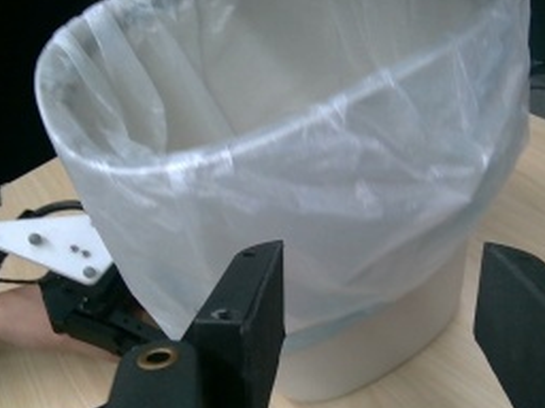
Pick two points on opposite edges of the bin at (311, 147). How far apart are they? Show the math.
Physical size ≈ 16.3 cm
Edges: (79, 194), (494, 194)
Apparent size = 494 − 79 = 415 px
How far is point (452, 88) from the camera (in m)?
0.165
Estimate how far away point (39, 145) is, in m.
1.188
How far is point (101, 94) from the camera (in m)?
0.237
